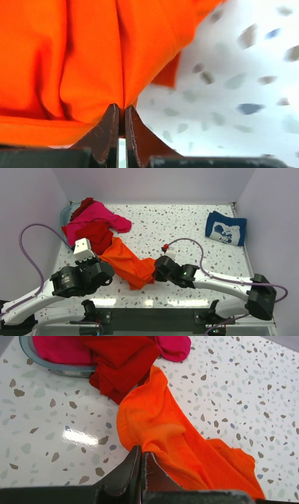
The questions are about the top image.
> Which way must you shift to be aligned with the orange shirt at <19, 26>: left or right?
Hmm, left.
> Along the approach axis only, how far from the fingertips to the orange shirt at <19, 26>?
Something like 97 mm.
